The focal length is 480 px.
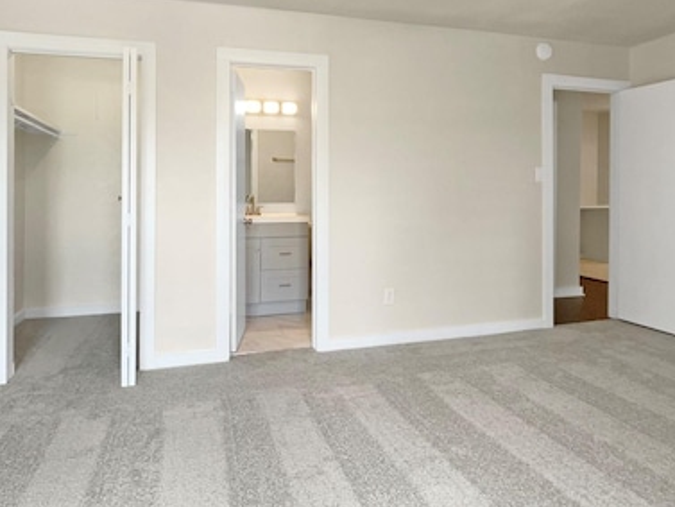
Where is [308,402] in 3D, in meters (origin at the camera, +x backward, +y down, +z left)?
(-2.66, 0.80, 0.16)

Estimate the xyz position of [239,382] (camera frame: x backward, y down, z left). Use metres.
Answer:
(-2.93, 0.76, 0.59)

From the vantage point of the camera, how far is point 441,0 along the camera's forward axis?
3.02 m

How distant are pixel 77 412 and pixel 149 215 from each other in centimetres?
120

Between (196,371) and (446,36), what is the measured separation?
3042 mm

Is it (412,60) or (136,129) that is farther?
(412,60)

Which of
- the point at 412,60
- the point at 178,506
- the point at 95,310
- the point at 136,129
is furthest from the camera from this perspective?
the point at 95,310

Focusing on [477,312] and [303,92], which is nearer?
[477,312]

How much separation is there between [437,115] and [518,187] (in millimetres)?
921

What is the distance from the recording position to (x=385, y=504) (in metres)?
1.79

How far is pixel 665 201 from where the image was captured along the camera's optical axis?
12.5 ft

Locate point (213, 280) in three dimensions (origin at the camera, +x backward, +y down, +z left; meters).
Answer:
(-3.24, 0.17, 0.84)

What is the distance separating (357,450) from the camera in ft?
7.08

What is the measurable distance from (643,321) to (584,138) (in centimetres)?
450

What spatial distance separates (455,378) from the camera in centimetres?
298

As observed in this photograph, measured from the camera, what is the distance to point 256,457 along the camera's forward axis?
2102 mm

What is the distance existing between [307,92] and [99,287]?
289 centimetres

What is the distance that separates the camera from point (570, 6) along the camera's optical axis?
311cm

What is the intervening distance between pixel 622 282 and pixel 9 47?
4.94 meters

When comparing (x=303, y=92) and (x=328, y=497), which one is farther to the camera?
(x=303, y=92)

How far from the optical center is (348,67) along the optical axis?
3.37 meters

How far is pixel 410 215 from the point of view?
3.65m

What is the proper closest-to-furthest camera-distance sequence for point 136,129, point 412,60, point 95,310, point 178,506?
point 178,506 < point 136,129 < point 412,60 < point 95,310
